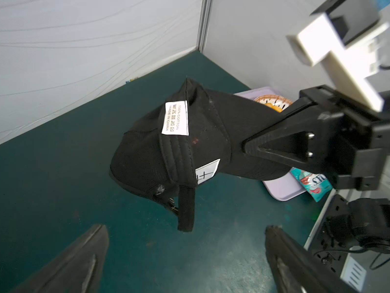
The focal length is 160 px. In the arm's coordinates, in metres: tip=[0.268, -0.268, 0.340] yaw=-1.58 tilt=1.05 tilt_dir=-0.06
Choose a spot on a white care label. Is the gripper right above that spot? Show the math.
White care label: at (175, 117)
Where the gripper would land: (171, 251)
Offset right in the picture ≈ -0.009 m, after correcting for the viewing angle (in raw pixels, the point is right of the landing spot)
Offset up in the picture ≈ 0.086 m
Picture right, in the arm's axes = (cos(yaw), sin(yaw)) = (cos(-1.58), sin(-1.58)) = (-0.009, -1.000)
Picture up, in the arm's axes = (-sin(yaw), cos(yaw)) = (1.000, -0.009)
Move = offset right × picture right + offset up × picture up = -0.009 × (-0.009, -1.000) + 0.086 × (1.000, -0.009) = (0.086, 0.008) m
Target = tip + move = (0.268, -0.268) + (0.086, 0.008) = (0.354, -0.260) m
Distance to move = √(0.086² + 0.008²) = 0.086 m
Lined up (within 0.02 m)? 0.086 ≥ 0.02, so no
